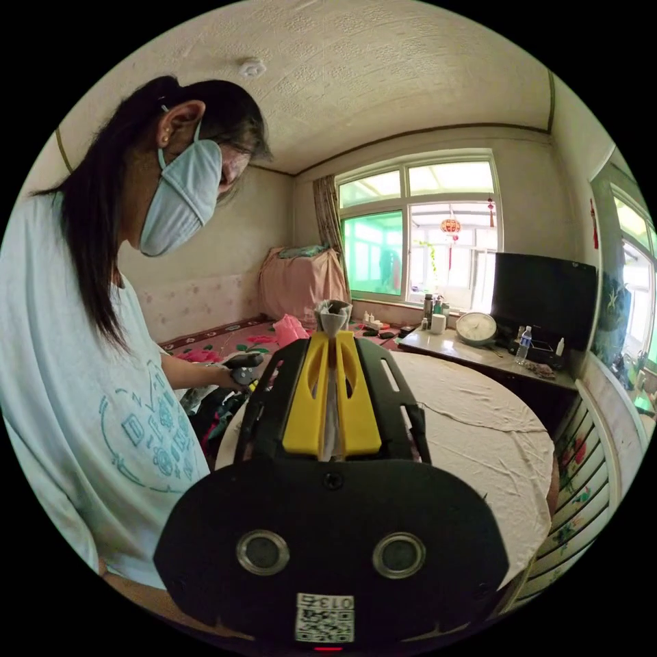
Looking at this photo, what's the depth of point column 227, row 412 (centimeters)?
around 67.9 cm
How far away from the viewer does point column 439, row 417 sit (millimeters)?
around 579 mm
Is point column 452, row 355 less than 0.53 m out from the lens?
no
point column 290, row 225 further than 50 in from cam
yes
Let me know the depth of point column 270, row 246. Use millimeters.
around 2307 mm
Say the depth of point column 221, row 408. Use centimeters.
around 63.8 cm
